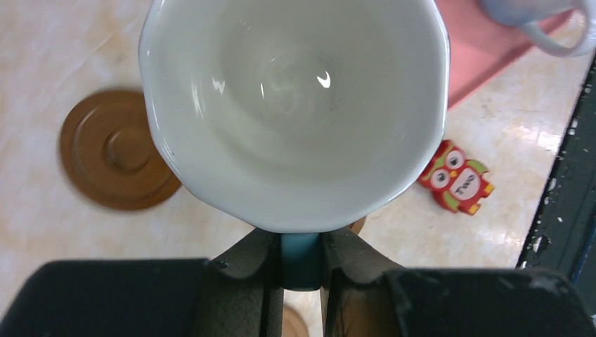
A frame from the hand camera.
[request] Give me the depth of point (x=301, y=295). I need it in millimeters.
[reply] 300 mm
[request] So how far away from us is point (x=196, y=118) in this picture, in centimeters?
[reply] 8.7 cm
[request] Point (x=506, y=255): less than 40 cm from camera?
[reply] yes
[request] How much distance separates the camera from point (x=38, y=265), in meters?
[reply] 0.271 m
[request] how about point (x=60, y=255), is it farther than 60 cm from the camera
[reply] no
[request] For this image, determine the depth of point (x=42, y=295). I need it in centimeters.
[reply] 3.2 cm
